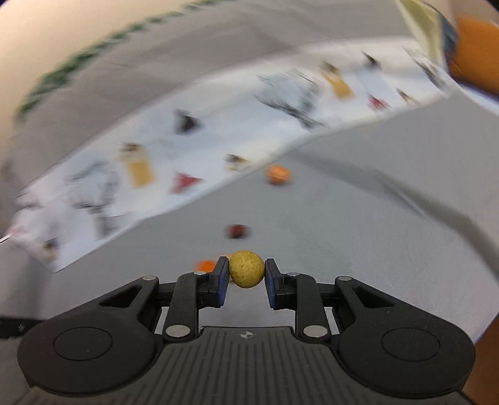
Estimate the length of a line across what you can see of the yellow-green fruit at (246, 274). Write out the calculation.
Actual span ≈ 2.1 cm
Edges: (246, 250), (246, 288)
Apparent span = 288 − 250 = 38 px
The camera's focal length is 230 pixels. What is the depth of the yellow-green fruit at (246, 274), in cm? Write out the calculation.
Depth = focal length × actual span / apparent span = 230 × 2.1 / 38 = 12.7 cm
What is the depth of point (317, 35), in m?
0.536
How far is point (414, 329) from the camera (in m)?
0.048
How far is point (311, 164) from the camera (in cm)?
46.2
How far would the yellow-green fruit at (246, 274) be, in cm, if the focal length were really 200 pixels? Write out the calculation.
Depth = focal length × actual span / apparent span = 200 × 2.1 / 38 = 11.1 cm
